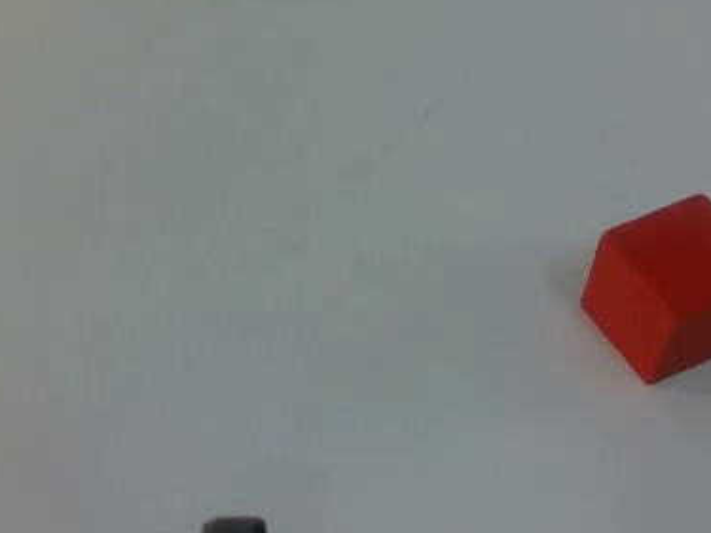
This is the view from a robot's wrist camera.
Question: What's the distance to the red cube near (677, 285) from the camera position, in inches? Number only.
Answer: 17.7

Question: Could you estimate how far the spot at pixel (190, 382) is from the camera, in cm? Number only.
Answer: 47.0

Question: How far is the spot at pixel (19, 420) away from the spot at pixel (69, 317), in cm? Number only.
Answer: 5.3

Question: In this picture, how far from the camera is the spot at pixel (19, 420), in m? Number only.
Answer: 0.454

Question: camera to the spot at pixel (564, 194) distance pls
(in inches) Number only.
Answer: 21.6

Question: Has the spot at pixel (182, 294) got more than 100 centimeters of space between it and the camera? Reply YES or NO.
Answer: NO

